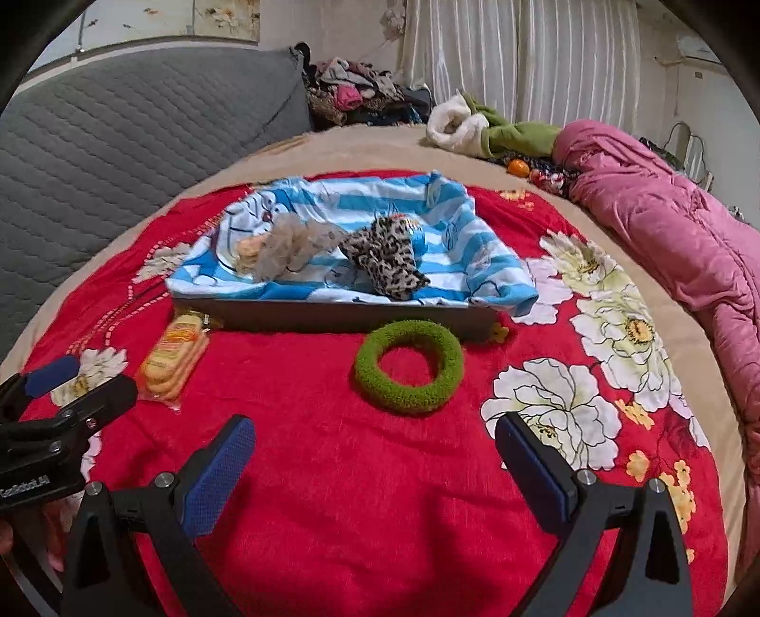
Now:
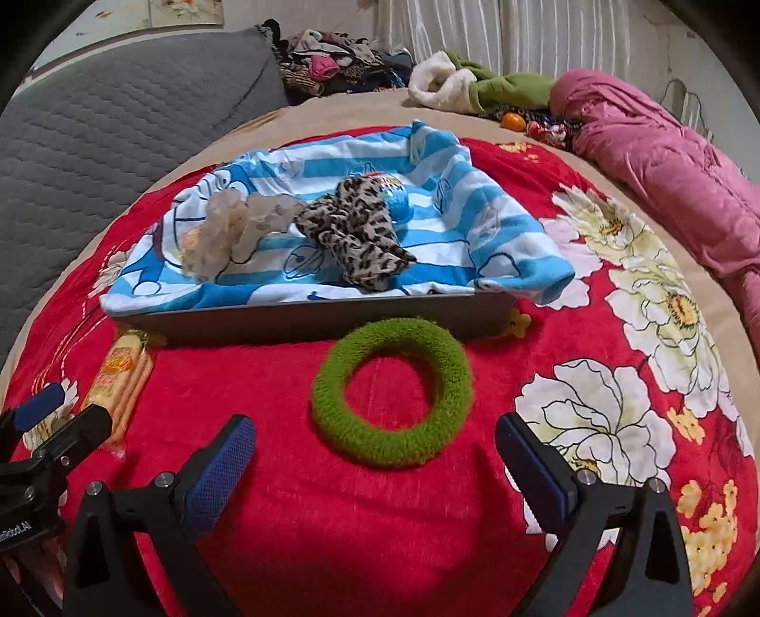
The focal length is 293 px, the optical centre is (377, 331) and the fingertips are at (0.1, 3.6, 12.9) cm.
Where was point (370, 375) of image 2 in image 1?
[393, 356]
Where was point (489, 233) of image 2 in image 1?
[482, 267]
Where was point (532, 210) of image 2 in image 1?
[521, 252]
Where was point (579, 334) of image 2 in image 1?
[544, 342]
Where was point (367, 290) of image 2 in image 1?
[395, 299]
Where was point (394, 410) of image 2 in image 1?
[410, 379]
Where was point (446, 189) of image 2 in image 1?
[453, 231]
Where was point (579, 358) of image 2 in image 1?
[543, 357]
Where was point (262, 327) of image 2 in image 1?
[315, 318]
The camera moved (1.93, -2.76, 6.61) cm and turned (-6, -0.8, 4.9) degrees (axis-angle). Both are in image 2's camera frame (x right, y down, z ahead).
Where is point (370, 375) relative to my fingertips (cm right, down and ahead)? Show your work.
Same point in image 1: (393, 356)
Lens distortion: small
With the camera's turn undone = (393, 356) rotated by (6, 0.8, -4.9) degrees = (398, 324)
Disparity in y = 324 - 375 = -51 px
Pixels from centre = 324 - 331 = -7 px
Depth = (focal length · move down - pixels from centre · move ahead) / disparity = (293 · (-2.76) - (-7) · 6.61) / (-51) = (-808.68 - (-46.27)) / (-51) = -762.41 / (-51) = 14.9 cm
Right of the camera = (x - centre x) · depth / focal length = (370 - 377) · 14.9 / 293 = -0.4 cm
Down from the camera = (y - centre y) · depth / focal length = (375 - 331) · 14.9 / 293 = 2.2 cm
Offset = (right, down, depth) - fingertips = (-0.4, 2.2, 14.9) - (0.1, 3.6, 12.9) = (-0.5, -1.4, 2.0) cm
Is that point where the fingertips would close? no
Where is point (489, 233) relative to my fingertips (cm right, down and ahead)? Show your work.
Same point in image 1: (482, 267)
Lens distortion: small
With the camera's turn undone = (482, 267) rotated by (6, 0.8, -4.9) degrees = (483, 224)
Disparity in y = 224 - 233 = -9 px, too small to triangulate
Depth by eye ≈ 17.0 cm
Right of the camera ≈ 7.1 cm
Down from the camera ≈ -6.3 cm
Offset = (right, down, depth) - fingertips = (7.1, -6.3, 17.0) - (0.1, 3.6, 12.9) = (7.0, -9.9, 4.1) cm
Is that point where the fingertips would close? no
